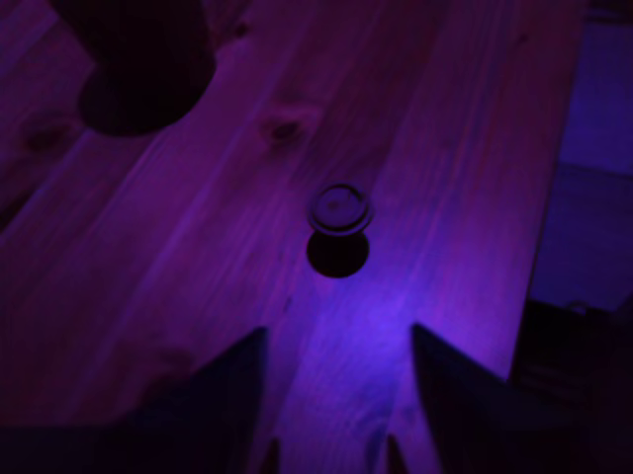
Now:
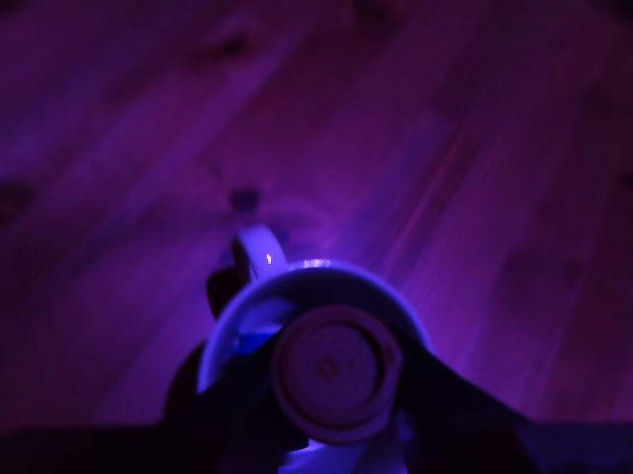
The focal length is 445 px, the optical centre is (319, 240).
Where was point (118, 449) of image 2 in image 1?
on the gripper
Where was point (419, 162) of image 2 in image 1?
out of view
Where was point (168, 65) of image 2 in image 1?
out of view
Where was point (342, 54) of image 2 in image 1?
out of view
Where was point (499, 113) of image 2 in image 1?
out of view
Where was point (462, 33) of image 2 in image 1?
out of view
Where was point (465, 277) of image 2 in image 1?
out of view
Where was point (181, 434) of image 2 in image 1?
on the gripper
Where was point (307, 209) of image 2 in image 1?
out of view
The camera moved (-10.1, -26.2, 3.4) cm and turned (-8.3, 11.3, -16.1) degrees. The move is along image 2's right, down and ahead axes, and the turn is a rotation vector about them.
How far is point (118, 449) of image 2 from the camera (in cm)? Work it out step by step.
Match in image 1: it moves with the camera, so can't triangulate
Depth ≈ 5.5 cm
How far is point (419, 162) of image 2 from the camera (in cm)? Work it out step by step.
Match in image 1: out of view, so can't triangulate
Depth ≈ 28.7 cm
